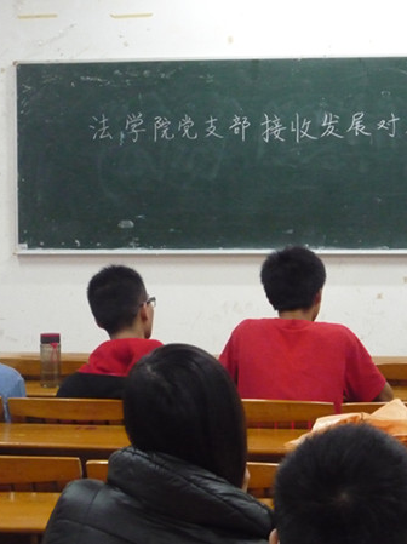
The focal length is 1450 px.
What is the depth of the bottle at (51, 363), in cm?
506.0
